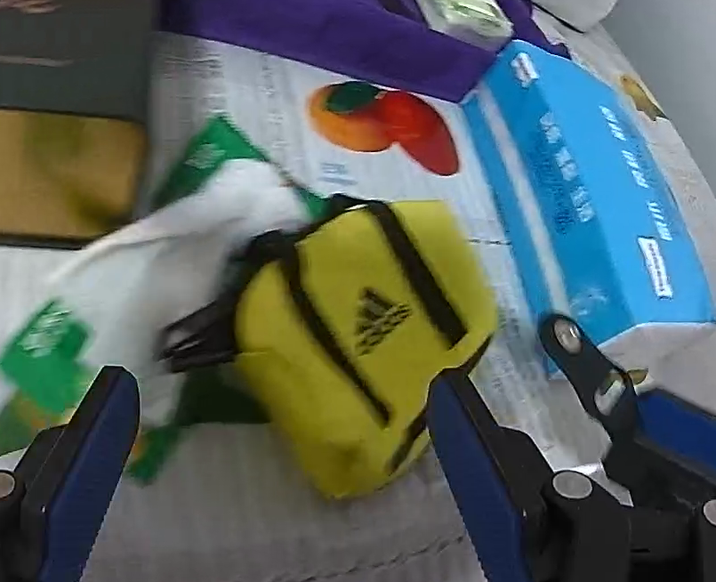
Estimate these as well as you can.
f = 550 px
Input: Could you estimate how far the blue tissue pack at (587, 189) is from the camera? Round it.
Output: 21 centimeters
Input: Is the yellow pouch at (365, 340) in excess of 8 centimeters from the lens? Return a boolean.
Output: True
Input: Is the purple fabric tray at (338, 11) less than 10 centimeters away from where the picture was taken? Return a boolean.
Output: False
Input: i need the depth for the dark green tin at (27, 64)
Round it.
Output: 10 centimeters
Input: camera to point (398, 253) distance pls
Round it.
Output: 18 centimeters
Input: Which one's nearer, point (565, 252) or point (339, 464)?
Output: Point (339, 464)
